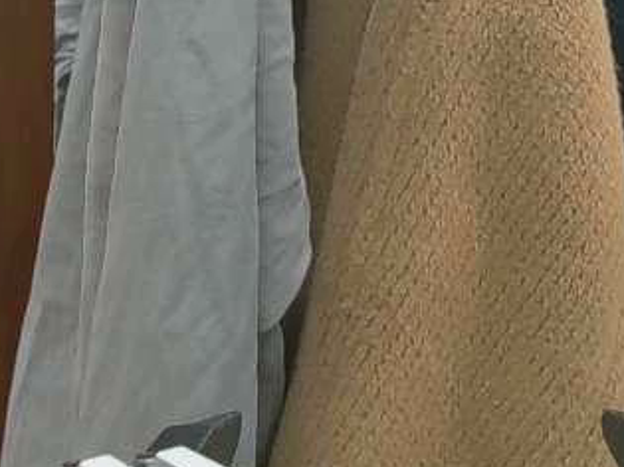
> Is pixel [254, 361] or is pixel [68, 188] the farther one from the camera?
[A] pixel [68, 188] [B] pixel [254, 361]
[A]
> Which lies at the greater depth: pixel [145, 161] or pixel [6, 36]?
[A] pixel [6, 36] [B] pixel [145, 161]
[A]
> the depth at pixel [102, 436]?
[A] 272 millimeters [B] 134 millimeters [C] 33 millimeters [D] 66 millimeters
[A]
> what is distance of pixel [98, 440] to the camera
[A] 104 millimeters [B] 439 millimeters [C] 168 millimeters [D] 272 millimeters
[D]
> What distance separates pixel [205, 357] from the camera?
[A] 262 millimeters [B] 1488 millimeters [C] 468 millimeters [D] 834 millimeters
[A]
